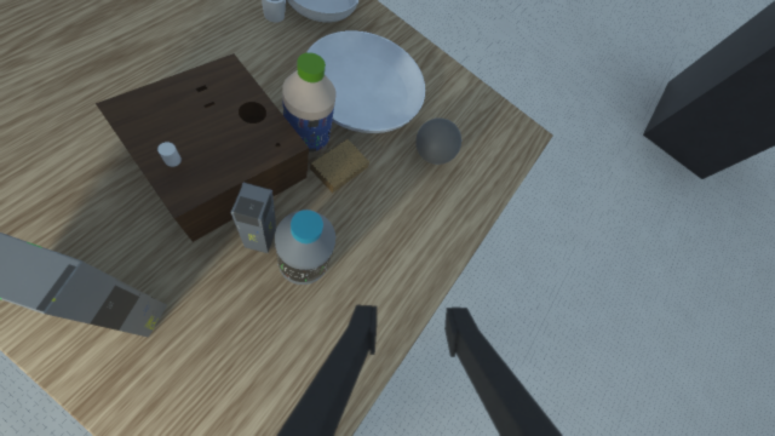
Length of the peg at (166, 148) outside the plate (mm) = 22
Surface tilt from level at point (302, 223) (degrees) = 0
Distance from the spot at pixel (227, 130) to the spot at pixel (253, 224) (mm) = 128
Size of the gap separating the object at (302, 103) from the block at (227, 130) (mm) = 5
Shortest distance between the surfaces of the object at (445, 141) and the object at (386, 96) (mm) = 21
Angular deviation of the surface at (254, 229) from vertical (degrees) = 0
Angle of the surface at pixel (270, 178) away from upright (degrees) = 0
